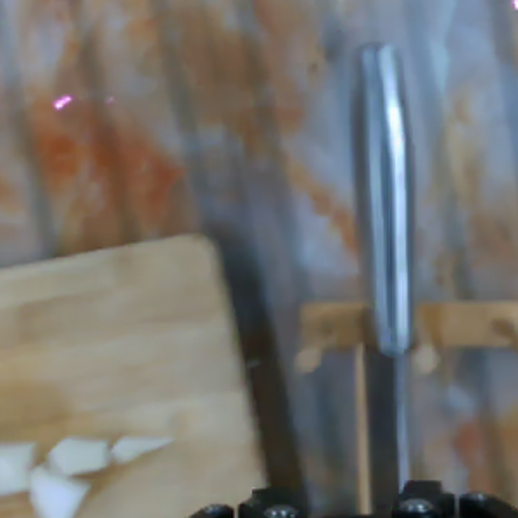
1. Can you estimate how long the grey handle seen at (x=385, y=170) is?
11.8 cm.
